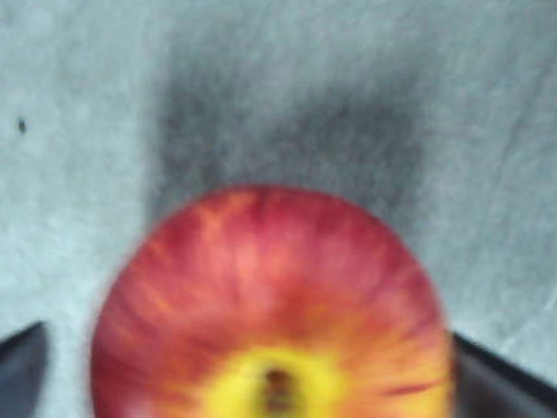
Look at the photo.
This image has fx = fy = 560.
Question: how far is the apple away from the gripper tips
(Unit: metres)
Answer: about 0.039 meters

